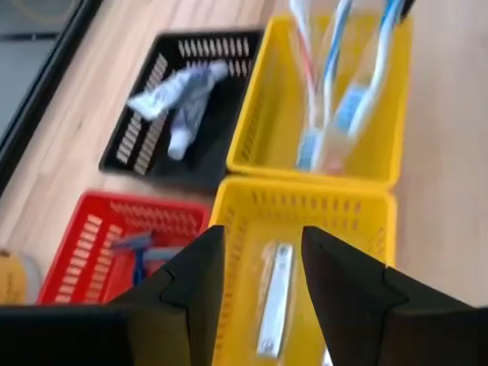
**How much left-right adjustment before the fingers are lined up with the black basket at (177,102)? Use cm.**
6.2 centimetres to the left

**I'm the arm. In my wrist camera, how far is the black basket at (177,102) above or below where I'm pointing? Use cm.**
2.6 centimetres up

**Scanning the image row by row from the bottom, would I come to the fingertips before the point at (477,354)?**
no

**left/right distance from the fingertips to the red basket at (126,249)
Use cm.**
10.3 centimetres to the left

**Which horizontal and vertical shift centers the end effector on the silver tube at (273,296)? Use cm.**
1.7 centimetres to the right and 9.9 centimetres down

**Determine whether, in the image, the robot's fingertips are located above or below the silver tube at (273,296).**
above

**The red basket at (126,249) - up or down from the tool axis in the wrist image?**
down

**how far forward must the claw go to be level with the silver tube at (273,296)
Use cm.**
9.8 centimetres

